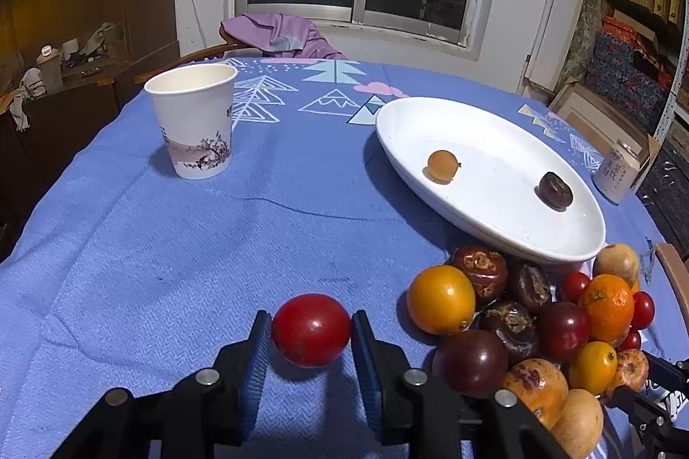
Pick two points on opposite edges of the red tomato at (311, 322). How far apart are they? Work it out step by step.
Physical size: about 3.0 cm
Edges: (311, 293), (311, 368)
Size in pixels = 368 - 293 = 75 px
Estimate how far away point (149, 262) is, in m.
0.175
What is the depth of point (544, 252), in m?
0.155
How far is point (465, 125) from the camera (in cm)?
31.6
